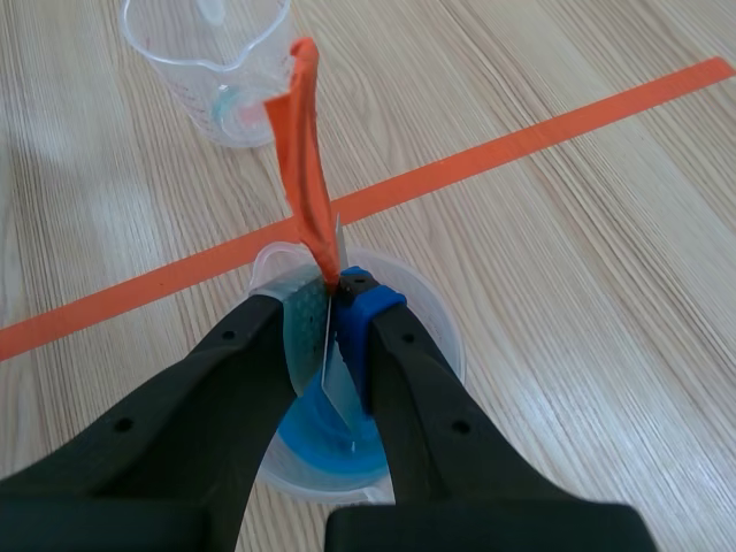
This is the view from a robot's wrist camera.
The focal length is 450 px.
### What distance separates point <459, 151> from the camera?
About 0.304 m.

### What is the distance between point <22, 64> and point <40, 68>, measured point to point?
Approximately 0.017 m.

### Tell me how far it is between point <27, 306> and point <459, 151>.
About 0.293 m, straight-line.

